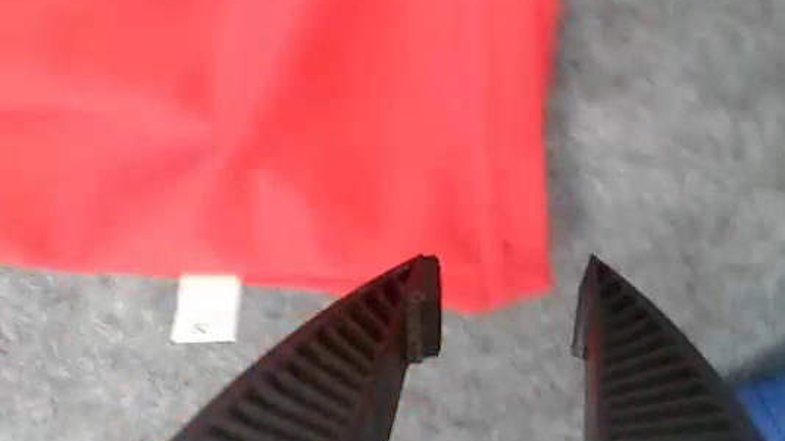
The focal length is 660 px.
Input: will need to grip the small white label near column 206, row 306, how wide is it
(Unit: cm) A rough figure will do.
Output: 2 cm
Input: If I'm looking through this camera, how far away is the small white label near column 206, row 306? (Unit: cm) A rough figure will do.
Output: 19 cm
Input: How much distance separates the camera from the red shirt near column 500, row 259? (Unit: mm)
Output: 180 mm
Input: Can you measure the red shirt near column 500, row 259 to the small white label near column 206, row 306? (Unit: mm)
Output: 85 mm
